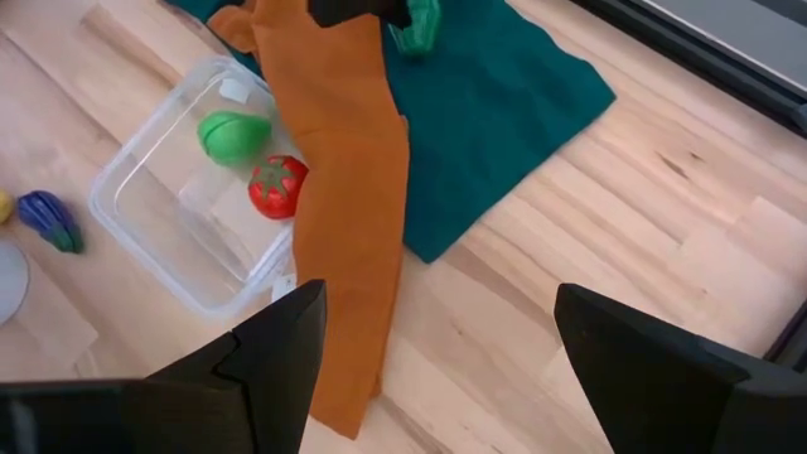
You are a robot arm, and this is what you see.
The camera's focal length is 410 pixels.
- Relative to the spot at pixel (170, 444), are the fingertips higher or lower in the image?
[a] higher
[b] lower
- [a] higher
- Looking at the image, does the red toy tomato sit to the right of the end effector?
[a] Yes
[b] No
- [b] No
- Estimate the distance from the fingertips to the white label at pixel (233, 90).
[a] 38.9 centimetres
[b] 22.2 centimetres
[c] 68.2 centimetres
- [a] 38.9 centimetres
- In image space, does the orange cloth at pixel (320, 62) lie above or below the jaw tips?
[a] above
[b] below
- [a] above
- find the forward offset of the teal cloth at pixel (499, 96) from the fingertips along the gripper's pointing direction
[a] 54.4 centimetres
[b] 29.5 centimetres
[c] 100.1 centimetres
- [b] 29.5 centimetres
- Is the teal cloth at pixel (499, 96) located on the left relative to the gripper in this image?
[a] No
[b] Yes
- [a] No
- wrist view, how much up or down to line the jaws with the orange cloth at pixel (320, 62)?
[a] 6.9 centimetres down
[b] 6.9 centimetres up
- [b] 6.9 centimetres up
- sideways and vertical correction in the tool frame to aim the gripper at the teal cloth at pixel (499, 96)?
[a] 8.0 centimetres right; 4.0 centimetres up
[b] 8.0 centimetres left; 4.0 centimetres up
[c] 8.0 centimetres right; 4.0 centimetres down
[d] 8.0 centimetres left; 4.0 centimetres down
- [a] 8.0 centimetres right; 4.0 centimetres up
